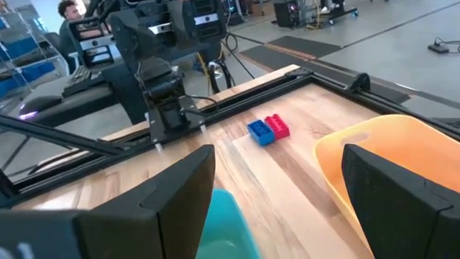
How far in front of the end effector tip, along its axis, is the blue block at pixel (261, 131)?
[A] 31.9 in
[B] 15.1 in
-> [B] 15.1 in
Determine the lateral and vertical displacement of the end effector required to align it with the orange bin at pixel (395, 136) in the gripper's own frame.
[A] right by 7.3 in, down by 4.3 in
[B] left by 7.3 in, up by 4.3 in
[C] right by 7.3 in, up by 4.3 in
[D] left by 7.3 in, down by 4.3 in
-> [A] right by 7.3 in, down by 4.3 in
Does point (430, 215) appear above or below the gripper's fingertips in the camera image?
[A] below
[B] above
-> [A] below
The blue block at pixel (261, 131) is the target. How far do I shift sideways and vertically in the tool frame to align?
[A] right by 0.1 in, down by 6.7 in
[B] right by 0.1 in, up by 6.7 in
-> [A] right by 0.1 in, down by 6.7 in
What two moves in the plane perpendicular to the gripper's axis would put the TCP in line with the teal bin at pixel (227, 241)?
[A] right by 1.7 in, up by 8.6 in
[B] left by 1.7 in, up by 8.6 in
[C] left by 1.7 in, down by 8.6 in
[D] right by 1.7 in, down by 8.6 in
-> [C] left by 1.7 in, down by 8.6 in
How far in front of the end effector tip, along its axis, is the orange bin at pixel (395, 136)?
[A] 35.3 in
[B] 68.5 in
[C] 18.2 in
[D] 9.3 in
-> [D] 9.3 in
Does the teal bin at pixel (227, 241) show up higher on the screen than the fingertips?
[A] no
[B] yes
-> [A] no
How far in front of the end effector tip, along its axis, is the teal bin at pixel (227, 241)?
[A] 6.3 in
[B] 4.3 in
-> [A] 6.3 in
